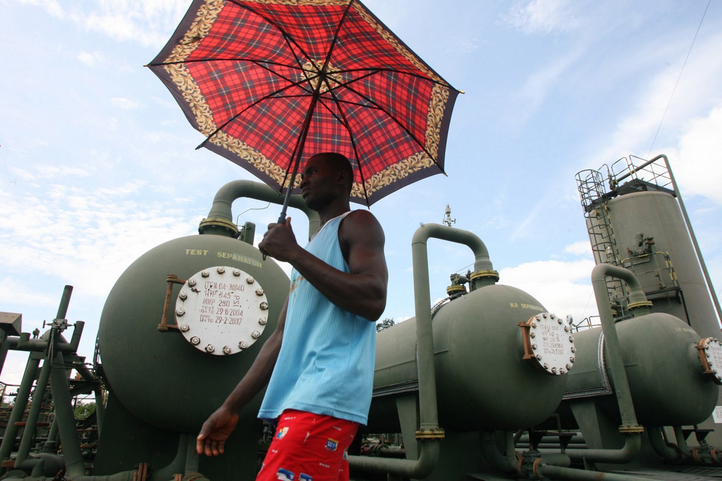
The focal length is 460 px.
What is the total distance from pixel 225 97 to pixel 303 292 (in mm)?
1728

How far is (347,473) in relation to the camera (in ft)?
4.98

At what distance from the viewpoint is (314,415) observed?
1.37 m

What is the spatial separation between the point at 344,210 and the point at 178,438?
333cm

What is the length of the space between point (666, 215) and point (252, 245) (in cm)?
1269

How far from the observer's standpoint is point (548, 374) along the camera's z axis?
5168mm

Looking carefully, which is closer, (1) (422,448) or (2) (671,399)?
(1) (422,448)

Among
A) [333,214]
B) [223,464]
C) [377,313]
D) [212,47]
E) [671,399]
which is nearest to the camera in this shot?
[377,313]

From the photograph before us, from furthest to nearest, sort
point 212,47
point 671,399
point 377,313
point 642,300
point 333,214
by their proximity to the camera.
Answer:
point 642,300 → point 671,399 → point 212,47 → point 333,214 → point 377,313

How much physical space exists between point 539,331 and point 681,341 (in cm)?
349

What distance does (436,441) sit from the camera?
15.8 ft

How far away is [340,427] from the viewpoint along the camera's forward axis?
4.62ft

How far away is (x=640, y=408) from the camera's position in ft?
23.1

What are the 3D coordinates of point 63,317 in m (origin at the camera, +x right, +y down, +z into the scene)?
(-3.54, 0.92, 5.53)

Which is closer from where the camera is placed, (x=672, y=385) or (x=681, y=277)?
(x=672, y=385)

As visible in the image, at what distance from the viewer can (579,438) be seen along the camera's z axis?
8.43 m

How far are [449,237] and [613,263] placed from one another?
9.22 meters

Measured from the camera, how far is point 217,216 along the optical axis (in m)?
4.91

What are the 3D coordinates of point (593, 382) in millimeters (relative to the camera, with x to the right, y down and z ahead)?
(3548, 2162, 7086)

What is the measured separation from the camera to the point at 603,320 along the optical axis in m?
6.75

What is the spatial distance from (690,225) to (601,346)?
89.8 inches

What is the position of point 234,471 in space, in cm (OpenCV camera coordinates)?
(-109, 199, 401)

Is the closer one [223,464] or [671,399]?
[223,464]
